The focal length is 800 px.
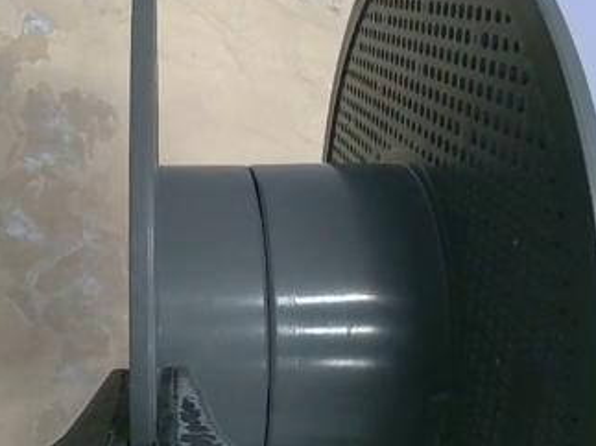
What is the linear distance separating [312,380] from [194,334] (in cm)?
2.4

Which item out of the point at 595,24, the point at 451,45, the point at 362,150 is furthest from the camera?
the point at 595,24

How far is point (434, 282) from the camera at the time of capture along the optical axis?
0.522ft

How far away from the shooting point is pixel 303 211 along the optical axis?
0.533 ft

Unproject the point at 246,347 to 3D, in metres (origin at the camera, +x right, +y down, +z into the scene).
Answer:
(-0.010, 0.023, 0.149)

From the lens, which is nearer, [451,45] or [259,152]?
[451,45]

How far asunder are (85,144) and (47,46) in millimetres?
51

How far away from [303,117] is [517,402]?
433mm

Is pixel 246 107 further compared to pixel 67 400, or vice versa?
pixel 246 107

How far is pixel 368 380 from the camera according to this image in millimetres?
154

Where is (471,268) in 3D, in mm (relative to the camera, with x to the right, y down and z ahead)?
(31, 8, 150)

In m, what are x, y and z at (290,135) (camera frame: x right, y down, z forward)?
(-0.007, -0.058, 0.538)

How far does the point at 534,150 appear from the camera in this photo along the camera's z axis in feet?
0.435

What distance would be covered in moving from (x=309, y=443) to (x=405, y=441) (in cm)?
1.9

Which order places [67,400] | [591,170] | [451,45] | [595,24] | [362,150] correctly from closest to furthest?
[591,170], [451,45], [362,150], [67,400], [595,24]

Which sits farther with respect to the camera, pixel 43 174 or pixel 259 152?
pixel 259 152

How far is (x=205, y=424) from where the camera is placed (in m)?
0.109

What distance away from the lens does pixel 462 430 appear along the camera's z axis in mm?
151

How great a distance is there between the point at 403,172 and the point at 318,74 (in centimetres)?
41.0

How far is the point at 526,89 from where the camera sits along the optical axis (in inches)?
5.34

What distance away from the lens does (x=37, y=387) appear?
1.122 feet

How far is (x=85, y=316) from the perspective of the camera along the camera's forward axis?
37.1 cm

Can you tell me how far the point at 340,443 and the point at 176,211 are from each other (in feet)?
0.185
